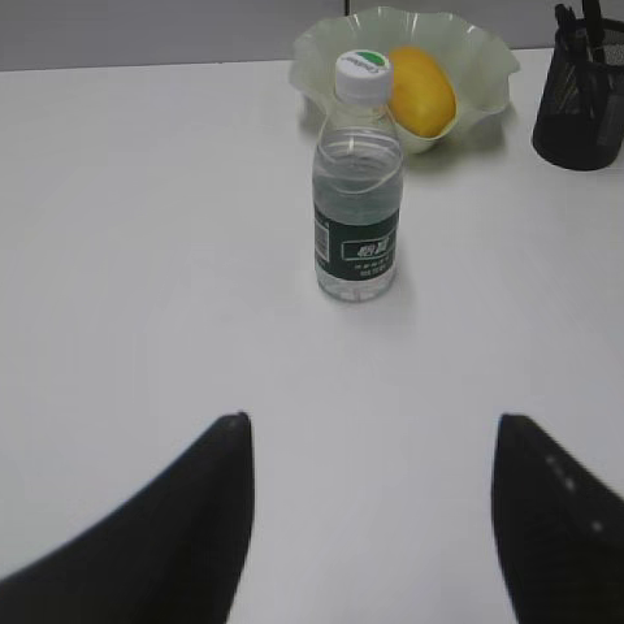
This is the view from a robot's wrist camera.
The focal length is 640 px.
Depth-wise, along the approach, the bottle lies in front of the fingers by 282 mm.
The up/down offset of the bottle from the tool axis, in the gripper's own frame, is 11 mm up.
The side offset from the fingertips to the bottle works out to 4 mm to the left.
